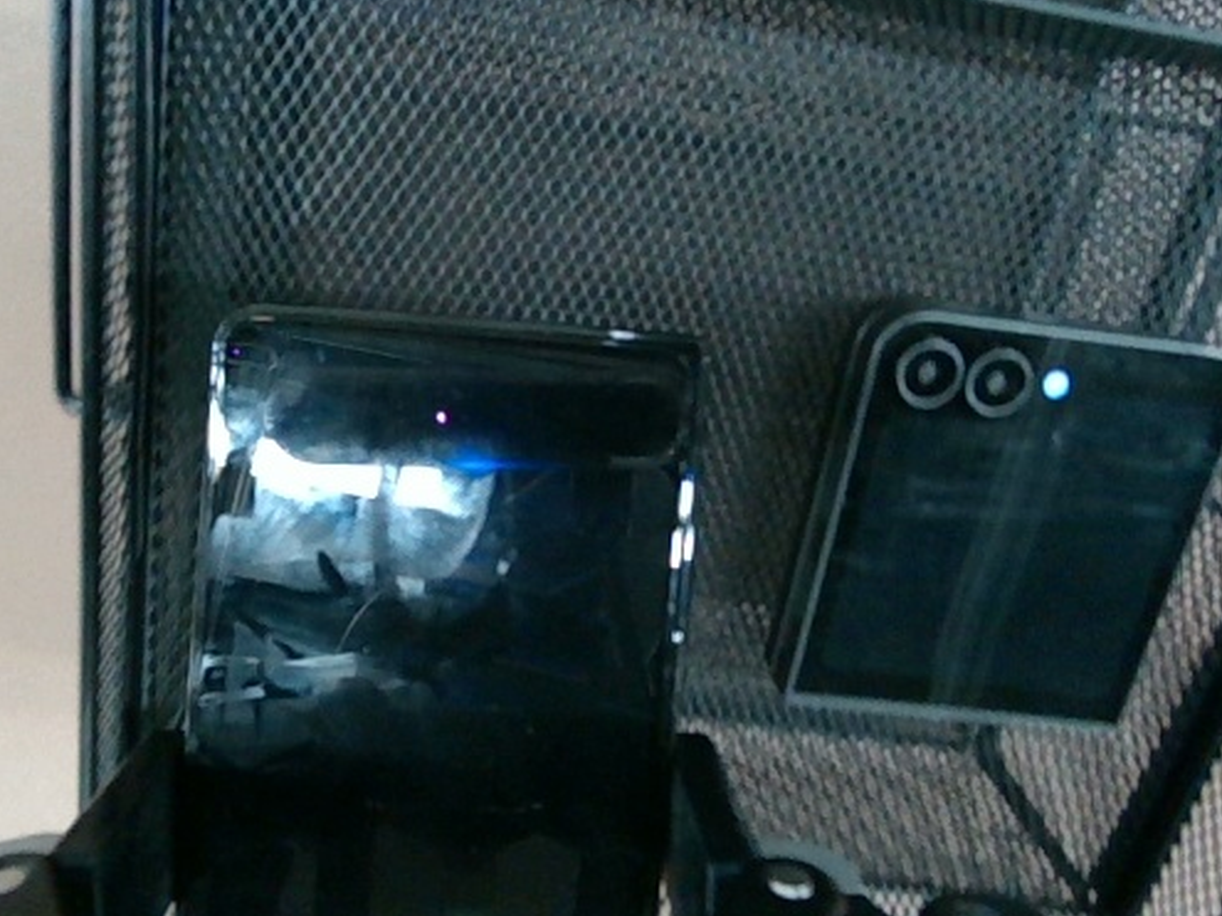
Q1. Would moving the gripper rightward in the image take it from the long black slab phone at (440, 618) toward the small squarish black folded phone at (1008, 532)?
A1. yes

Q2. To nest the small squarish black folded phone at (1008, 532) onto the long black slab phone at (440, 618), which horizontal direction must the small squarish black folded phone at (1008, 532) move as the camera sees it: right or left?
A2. left

